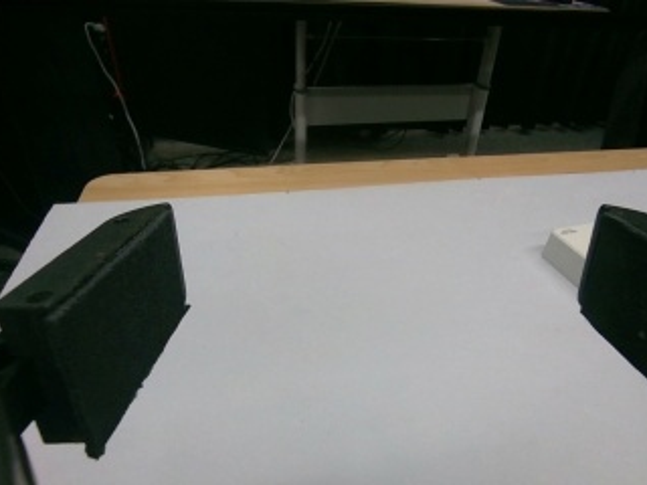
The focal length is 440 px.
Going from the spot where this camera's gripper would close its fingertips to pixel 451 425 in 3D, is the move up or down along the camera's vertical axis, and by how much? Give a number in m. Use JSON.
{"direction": "down", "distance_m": 0.093}

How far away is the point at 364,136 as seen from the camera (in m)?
2.37

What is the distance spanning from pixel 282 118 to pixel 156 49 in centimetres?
59.3

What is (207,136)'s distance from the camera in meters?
2.07

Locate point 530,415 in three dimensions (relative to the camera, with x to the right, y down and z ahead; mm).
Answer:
(111, 93, 228)

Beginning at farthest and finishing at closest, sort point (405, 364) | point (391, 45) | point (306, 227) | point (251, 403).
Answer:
point (391, 45) > point (306, 227) > point (405, 364) > point (251, 403)

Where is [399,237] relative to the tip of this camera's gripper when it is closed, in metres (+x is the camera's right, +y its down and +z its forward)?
(0.048, -0.006, 0.261)

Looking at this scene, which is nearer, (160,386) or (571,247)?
(160,386)

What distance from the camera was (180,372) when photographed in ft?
0.82

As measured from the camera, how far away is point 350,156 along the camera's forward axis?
2121 mm

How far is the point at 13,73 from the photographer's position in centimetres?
128.1

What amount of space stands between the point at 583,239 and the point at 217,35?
6.073 feet

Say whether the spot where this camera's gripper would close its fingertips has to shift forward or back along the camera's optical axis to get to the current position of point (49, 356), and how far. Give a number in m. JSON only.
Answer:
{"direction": "back", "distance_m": 0.046}

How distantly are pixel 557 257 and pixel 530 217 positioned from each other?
0.08 metres

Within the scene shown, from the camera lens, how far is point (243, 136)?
6.691ft

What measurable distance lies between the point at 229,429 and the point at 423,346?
4.81 inches

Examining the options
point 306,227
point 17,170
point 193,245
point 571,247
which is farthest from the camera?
point 17,170

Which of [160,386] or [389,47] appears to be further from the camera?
[389,47]

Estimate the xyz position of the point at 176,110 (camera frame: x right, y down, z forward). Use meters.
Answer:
(-0.661, -0.601, 2.028)

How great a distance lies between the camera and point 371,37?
84.37 inches

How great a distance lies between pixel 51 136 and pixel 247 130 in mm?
809

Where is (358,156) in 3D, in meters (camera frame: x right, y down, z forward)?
(0.174, -0.417, 2.129)

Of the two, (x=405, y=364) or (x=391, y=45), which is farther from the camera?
(x=391, y=45)

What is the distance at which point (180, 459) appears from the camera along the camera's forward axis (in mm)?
208

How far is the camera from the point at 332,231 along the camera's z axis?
0.38 m

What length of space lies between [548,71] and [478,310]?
8.700 ft

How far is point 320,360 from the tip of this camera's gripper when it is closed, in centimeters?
16.4
